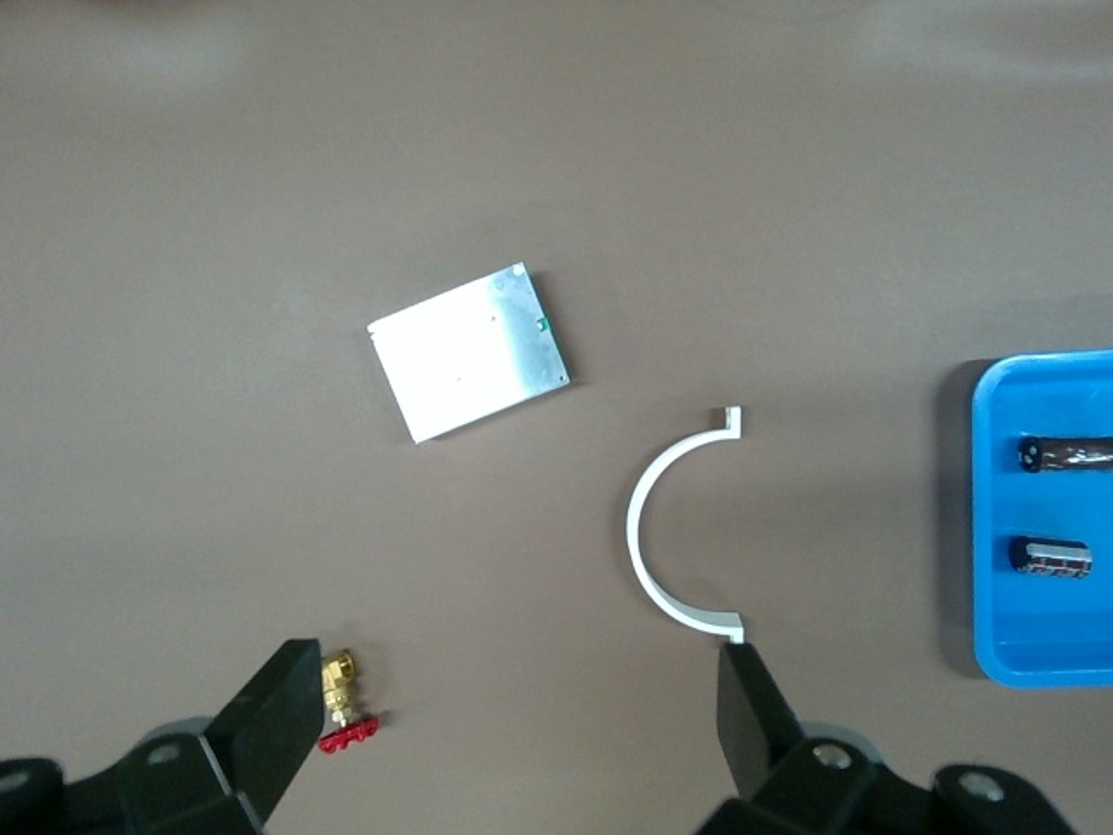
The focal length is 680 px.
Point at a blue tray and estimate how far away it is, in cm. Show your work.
Pixel: (1040, 627)
Endpoints: (1042, 355), (1042, 686)
Span in the image = 686 - 355 = 331 px
Actual span ≈ 25.9 cm
Distance from the camera = focal length · actual span / span in the image = 680 · 25.9 / 331 = 53.2 cm
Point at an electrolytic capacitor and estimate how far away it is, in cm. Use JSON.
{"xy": [1049, 557], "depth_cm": 52.0}
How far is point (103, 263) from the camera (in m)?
0.560
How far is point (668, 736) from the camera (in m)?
0.574
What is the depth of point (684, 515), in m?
0.558
